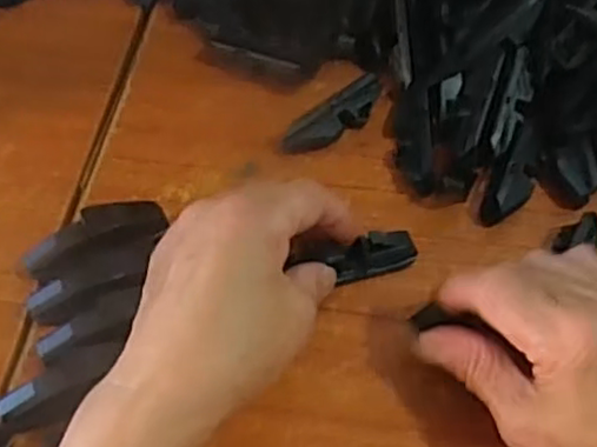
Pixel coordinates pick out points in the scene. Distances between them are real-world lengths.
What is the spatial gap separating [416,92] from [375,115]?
0.03 meters

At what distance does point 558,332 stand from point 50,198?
0.935ft

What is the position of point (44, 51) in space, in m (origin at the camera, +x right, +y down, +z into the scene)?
(-0.164, -0.111, 0.514)

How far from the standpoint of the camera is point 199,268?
0.32m

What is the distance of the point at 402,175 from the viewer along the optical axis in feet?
1.48

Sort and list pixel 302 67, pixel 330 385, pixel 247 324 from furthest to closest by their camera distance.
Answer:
pixel 302 67, pixel 330 385, pixel 247 324

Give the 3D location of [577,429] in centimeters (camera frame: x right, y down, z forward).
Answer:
(11.0, 8.2, 30.5)

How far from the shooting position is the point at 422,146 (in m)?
0.46

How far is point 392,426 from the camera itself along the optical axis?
0.36m

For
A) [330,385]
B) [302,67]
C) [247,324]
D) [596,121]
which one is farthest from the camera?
[302,67]

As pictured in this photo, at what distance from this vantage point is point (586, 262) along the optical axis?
361 mm

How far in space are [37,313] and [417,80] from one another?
256mm

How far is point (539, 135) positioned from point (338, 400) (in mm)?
201

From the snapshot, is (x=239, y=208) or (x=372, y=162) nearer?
(x=239, y=208)

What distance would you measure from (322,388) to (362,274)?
65 millimetres

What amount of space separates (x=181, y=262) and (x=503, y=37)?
0.888 feet

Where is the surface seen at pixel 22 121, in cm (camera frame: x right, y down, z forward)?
(-16.5, -6.1, 47.5)

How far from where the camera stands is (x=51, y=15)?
1.748ft

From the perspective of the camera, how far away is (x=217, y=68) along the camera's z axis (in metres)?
0.51

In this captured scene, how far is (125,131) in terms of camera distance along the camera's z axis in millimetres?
472

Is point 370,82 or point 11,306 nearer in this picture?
point 11,306

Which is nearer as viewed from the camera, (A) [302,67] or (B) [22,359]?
(B) [22,359]

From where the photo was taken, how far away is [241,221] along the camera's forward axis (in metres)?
0.33
